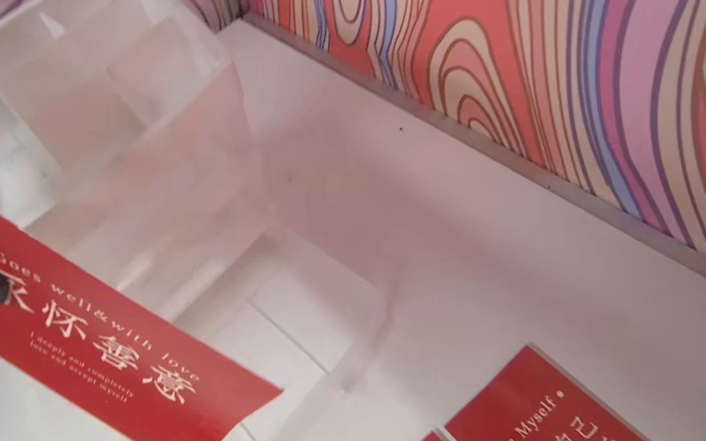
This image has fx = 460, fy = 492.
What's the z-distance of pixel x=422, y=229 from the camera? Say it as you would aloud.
Fifty centimetres
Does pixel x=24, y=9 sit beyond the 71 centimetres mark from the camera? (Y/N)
N
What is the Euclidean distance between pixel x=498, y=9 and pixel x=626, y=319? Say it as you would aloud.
Twenty-nine centimetres
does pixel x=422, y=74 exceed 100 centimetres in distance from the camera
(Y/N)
N
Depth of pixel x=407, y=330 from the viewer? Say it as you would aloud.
Forty-four centimetres
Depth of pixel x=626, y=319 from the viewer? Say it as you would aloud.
Forty-four centimetres
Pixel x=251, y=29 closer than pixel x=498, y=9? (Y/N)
N
